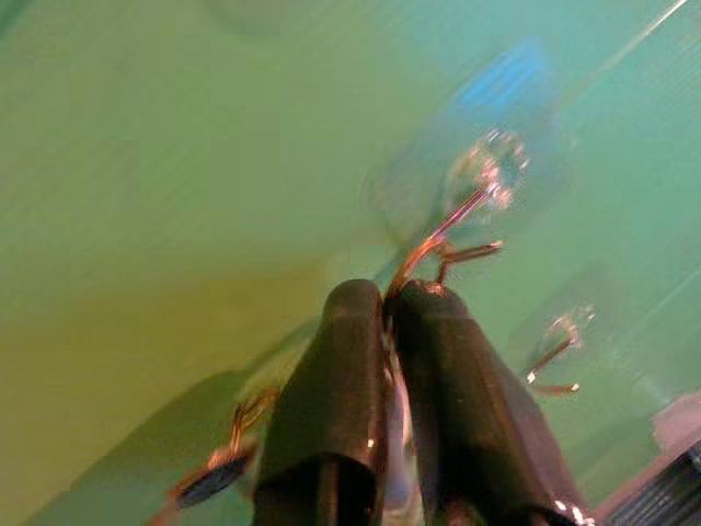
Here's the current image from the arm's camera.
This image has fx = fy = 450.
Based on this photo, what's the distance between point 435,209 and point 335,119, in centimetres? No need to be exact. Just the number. 4
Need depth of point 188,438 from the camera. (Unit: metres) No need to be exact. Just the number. 0.12
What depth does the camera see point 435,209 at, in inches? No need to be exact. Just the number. 5
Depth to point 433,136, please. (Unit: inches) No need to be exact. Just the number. 4
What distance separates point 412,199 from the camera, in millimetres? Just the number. 113
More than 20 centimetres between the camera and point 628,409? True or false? true
